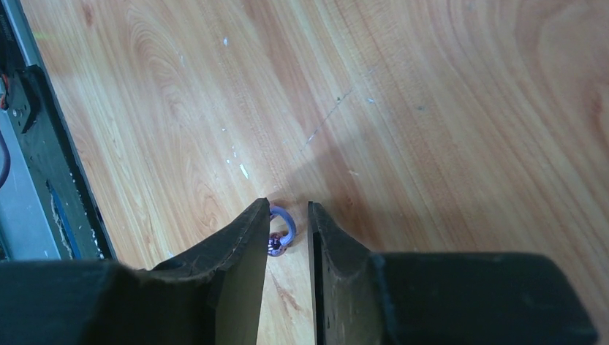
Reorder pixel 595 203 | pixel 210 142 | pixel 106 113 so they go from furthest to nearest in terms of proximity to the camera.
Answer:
pixel 106 113 > pixel 210 142 > pixel 595 203

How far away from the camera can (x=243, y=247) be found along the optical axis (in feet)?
0.30

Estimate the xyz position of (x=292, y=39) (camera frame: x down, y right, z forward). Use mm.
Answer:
(-61, -6, 142)

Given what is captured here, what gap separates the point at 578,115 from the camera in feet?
0.30

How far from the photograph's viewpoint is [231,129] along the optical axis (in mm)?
176

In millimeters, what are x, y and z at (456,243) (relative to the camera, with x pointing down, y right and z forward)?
(27, 57, 119)

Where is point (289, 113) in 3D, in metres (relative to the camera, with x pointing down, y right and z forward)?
(-0.028, -0.007, 0.151)

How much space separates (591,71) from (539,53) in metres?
0.01

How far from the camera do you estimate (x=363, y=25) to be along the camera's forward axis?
0.402 feet

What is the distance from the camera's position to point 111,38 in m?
0.23

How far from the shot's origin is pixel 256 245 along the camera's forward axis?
0.385 feet

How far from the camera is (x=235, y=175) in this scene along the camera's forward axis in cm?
18.2

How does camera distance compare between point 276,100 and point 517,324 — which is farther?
point 276,100

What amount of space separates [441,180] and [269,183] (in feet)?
0.28

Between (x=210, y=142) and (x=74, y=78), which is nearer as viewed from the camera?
(x=210, y=142)

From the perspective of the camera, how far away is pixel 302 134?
14.9 cm

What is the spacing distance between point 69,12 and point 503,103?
1.091 feet

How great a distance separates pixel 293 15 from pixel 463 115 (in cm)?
8.4

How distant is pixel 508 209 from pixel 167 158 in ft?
0.66

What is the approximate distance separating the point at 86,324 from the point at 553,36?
12.5cm

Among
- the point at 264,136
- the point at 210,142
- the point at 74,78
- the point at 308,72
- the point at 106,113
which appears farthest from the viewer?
the point at 74,78

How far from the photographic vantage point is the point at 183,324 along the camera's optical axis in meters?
0.05
